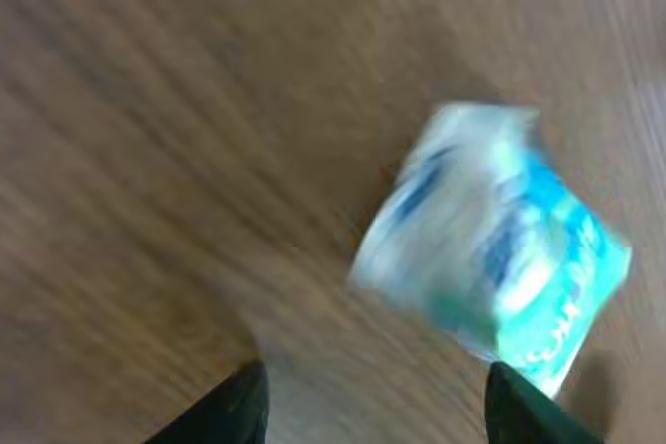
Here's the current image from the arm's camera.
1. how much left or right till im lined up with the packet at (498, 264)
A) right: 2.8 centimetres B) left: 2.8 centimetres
A
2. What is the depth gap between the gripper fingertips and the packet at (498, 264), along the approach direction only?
1.0 centimetres.
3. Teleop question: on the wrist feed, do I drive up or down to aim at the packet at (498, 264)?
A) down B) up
B
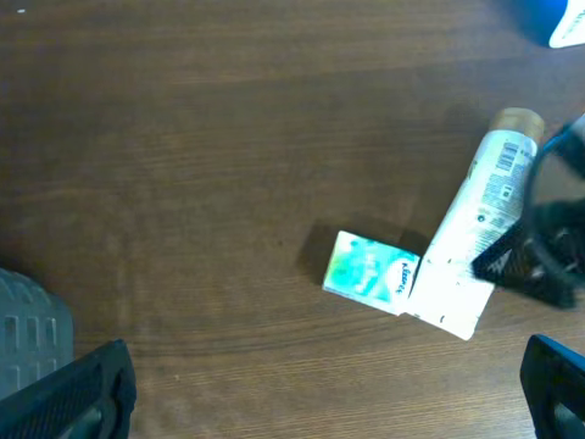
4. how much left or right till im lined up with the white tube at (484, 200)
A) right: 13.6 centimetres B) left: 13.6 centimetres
A
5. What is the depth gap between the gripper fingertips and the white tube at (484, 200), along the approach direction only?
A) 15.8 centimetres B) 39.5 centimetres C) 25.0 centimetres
C
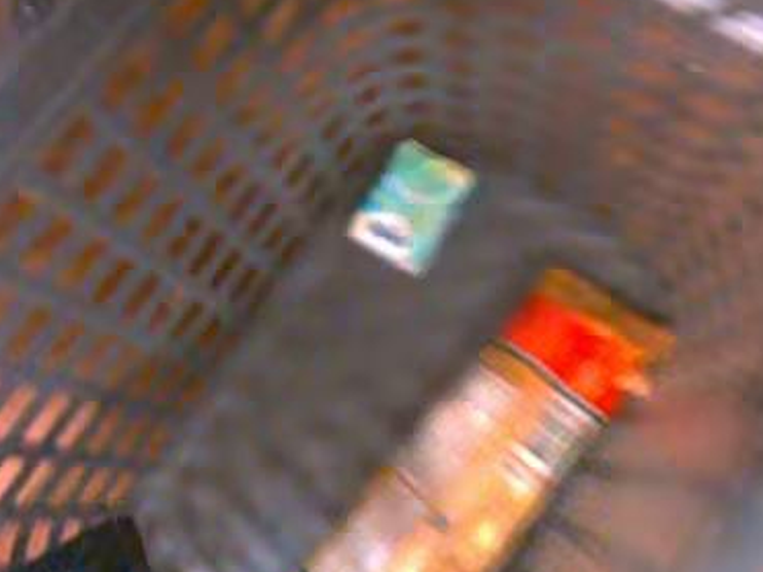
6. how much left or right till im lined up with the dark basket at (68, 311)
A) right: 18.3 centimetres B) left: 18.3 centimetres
B
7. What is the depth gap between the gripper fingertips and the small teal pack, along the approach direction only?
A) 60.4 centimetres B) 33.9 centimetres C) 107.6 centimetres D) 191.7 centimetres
B
